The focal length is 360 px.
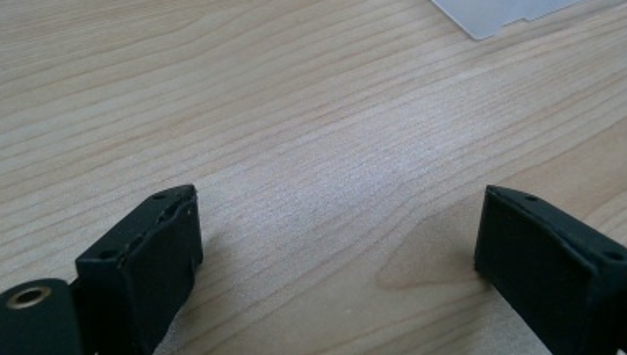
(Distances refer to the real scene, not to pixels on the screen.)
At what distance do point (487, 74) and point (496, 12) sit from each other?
0.026 meters

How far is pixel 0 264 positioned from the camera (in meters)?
0.098

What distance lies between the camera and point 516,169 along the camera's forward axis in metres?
0.118

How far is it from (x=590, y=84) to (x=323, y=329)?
0.136 metres

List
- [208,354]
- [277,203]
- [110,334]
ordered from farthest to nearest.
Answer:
[277,203]
[208,354]
[110,334]

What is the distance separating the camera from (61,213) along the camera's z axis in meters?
0.106

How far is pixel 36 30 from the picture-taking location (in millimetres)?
147

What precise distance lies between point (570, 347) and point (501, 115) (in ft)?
0.287

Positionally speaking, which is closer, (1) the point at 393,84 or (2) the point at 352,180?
(2) the point at 352,180

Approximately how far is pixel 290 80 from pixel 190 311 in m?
0.087

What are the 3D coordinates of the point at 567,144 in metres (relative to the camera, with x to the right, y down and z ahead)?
(0.087, -0.011, 0.124)

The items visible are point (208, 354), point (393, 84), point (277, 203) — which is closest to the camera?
point (208, 354)

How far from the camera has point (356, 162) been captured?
0.387ft

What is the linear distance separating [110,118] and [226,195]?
0.054m

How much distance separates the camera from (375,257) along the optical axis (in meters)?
0.102

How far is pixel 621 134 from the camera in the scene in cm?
12.6

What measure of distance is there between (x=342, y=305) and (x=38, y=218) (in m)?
0.095

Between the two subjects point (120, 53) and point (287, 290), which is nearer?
point (287, 290)

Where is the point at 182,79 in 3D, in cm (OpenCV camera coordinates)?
(-5.0, -3.7, 13.5)

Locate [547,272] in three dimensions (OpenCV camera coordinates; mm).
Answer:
(44, 18, 67)

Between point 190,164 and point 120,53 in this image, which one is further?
point 120,53

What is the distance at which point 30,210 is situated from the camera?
106 mm

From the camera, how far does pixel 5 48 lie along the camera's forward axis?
0.141 m
